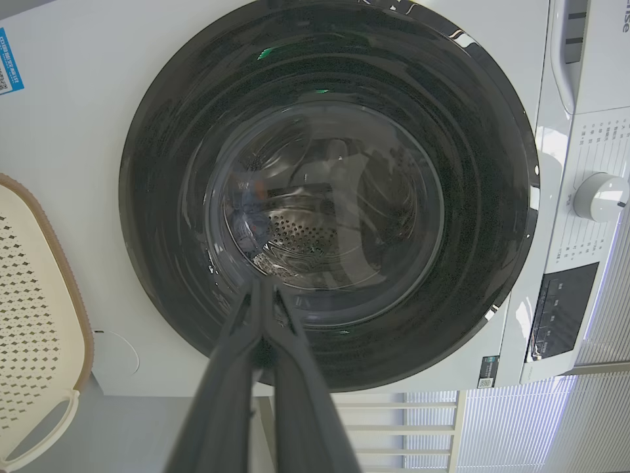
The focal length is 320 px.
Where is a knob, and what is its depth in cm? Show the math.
Position in the image: (600, 196)
Endpoints: (594, 221), (608, 173)
Size in pixels = sqrt((608 - 594)^2 + (221 - 173)^2) = 50 px
True size: about 5.2 cm
Distance = focal length * true size / size in pixels = 320 * 5.2 / 50 = 33.3 cm
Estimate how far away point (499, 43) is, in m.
0.276
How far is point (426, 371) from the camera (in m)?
0.447
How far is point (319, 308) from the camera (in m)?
0.446
